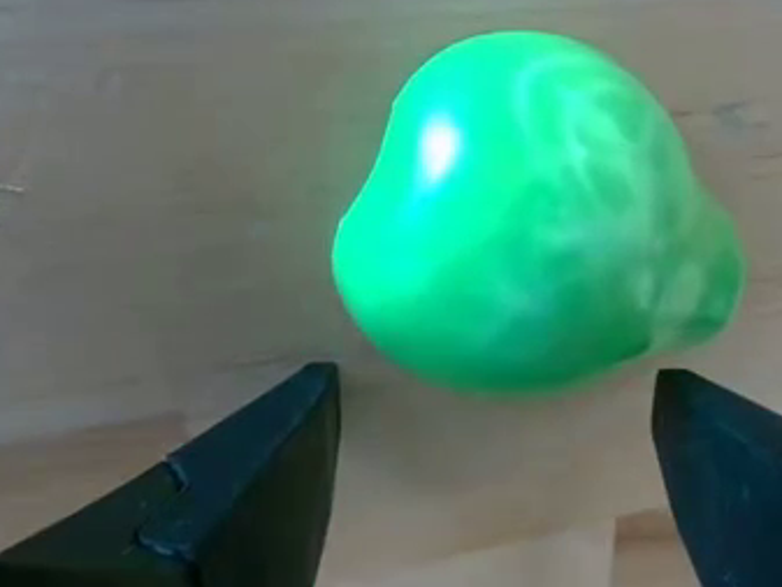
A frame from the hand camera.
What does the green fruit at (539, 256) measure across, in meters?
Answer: 0.045 m
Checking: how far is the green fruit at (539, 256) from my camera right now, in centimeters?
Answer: 8.1 cm
